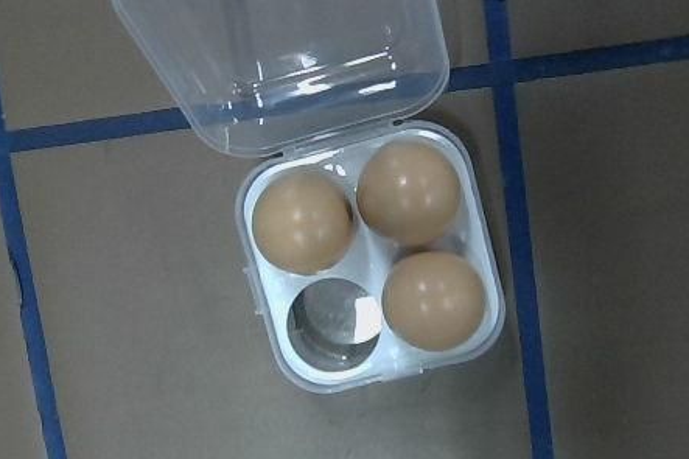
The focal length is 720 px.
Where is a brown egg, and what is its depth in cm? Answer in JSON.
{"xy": [433, 293], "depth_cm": 27.5}
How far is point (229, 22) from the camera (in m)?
0.32
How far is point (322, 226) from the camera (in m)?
0.28
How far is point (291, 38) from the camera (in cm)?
32.0
